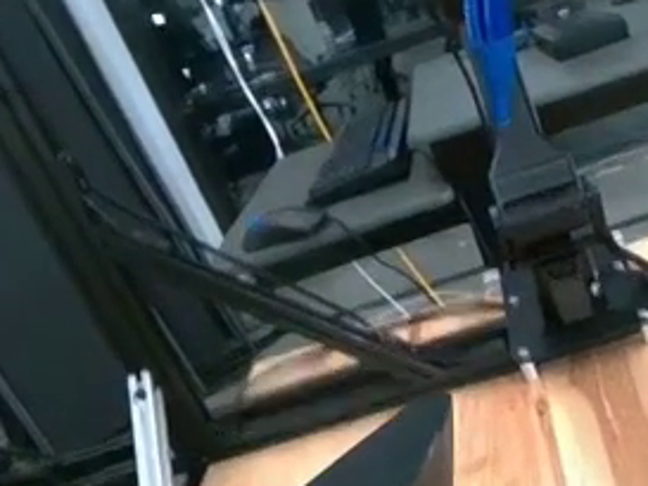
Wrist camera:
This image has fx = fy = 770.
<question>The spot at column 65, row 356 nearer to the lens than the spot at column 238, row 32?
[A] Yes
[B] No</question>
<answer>A</answer>
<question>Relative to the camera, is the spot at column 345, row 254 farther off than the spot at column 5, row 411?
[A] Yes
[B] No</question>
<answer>B</answer>
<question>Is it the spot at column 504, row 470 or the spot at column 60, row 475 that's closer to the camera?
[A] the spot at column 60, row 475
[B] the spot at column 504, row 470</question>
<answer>B</answer>
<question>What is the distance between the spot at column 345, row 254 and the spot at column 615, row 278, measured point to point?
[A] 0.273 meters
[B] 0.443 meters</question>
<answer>B</answer>
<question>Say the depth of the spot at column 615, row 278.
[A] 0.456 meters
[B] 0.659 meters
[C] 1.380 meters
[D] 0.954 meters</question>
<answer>B</answer>
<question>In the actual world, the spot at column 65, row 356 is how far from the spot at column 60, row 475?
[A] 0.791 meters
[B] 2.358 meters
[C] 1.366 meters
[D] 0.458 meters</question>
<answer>B</answer>
